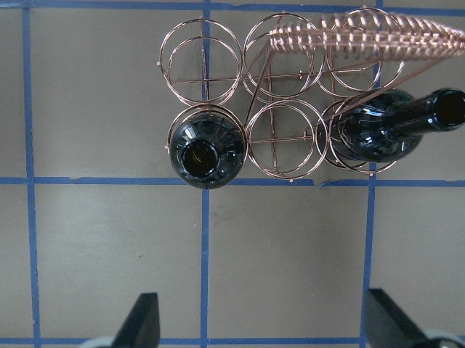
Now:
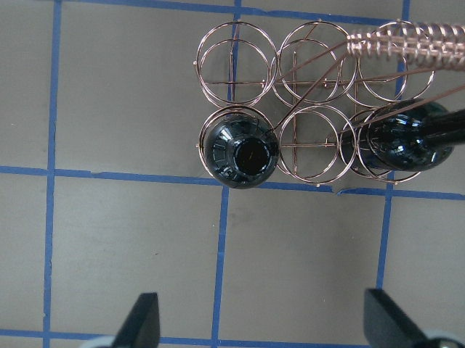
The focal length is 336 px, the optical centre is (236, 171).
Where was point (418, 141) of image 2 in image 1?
[382, 132]
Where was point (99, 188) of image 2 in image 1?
[79, 194]
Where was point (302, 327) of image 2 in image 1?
[291, 322]
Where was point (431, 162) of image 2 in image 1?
[402, 151]
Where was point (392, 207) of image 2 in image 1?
[376, 198]
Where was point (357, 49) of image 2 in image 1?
[279, 45]
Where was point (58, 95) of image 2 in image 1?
[32, 103]
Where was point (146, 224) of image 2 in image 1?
[128, 227]
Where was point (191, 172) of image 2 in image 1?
[170, 172]
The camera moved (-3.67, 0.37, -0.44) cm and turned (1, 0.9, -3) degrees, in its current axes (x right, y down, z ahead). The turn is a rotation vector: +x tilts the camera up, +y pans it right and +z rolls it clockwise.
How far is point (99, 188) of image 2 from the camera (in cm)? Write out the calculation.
Match in image 1: (79, 194)
Lens distortion: small
Corrected for the turn = (79, 194) rotated by (-1, -0.9, 3) degrees = (71, 192)
Parallax in x = 71 − 99 = -28 px
Pixels from centre = 71 − 236 = -165 px
Depth = (focal length × move right − pixels from centre × move ahead) ÷ parallax = (336 × (-3.67) − (-165) × (-0.44)) ÷ (-28) = (-1233.12 − 72.6) ÷ (-28) = -1305.72 ÷ (-28) = 46.6 cm
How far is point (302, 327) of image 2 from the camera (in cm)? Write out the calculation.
Match in image 1: (291, 322)
Lens distortion: small
Corrected for the turn = (291, 322) rotated by (-1, -0.9, 3) degrees = (278, 331)
Parallax in x = 278 − 302 = -24 px
Pixels from centre = 278 − 236 = 42 px
Depth = (focal length × move right − pixels from centre × move ahead) ÷ parallax = (336 × (-3.67) − 42 × (-0.44)) ÷ (-24) = (-1233.12 − (-18.48)) ÷ (-24) = -1214.64 ÷ (-24) = 50.6 cm
